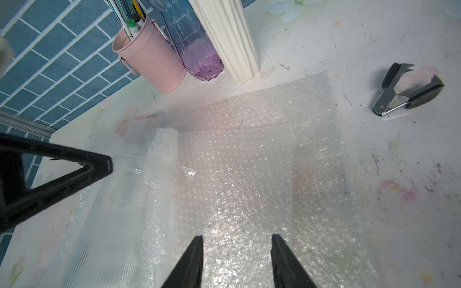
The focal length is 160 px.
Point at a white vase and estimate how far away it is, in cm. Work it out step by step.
Pixel: (220, 14)
Edges: (212, 43), (247, 24)
Size in the image = sqrt((247 - 212)**2 + (43 - 24)**2) = 40 px
Actual size ~ 5.6 cm
Distance from the camera = focal length * actual size / size in the image = 160 * 5.6 / 40 = 22.4 cm
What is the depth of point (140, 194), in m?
0.309
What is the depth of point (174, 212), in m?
0.260
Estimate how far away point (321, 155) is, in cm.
20.3
